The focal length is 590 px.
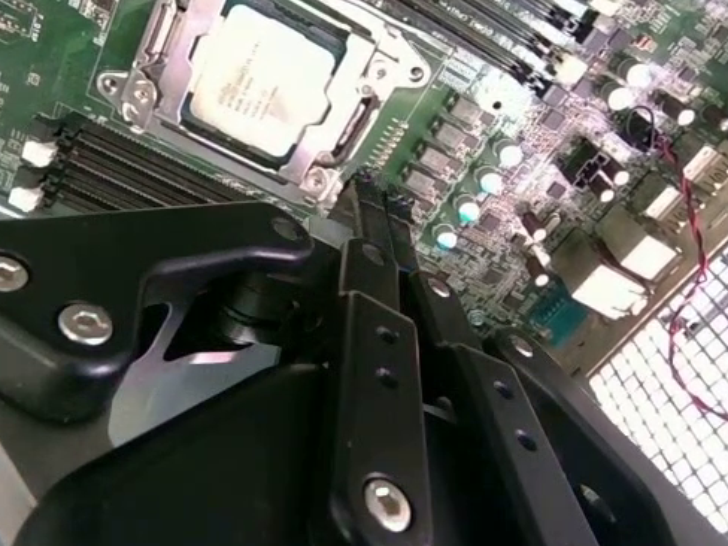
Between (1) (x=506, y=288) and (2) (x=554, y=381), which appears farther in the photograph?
(1) (x=506, y=288)

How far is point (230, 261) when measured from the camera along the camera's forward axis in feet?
0.323

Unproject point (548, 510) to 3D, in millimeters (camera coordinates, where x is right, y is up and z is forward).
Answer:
(22, -29, 73)

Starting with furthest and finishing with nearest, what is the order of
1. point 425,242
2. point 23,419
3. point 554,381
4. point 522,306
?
1. point 522,306
2. point 425,242
3. point 554,381
4. point 23,419

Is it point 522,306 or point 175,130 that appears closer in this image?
point 175,130

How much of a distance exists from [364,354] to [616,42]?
0.172 m

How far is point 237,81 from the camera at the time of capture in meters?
0.198

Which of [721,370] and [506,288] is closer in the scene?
[721,370]

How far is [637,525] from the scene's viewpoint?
0.089 meters

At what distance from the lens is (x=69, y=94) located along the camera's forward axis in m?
0.205

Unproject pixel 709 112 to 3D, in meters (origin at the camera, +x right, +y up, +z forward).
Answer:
(0.124, 0.058, 0.218)

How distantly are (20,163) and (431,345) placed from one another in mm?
191

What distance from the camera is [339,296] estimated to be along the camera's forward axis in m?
0.103

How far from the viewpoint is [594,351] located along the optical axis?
244mm

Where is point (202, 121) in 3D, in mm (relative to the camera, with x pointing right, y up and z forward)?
(-59, 55, 210)

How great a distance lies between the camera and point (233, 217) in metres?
0.107

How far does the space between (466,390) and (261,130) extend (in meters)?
0.144

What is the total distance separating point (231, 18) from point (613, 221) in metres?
0.160

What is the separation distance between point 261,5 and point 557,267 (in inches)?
6.01

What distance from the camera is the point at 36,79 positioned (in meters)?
0.202

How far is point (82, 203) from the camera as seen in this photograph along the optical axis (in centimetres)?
22.6

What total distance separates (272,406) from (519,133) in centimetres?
17.4

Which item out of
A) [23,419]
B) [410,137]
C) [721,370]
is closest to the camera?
[23,419]
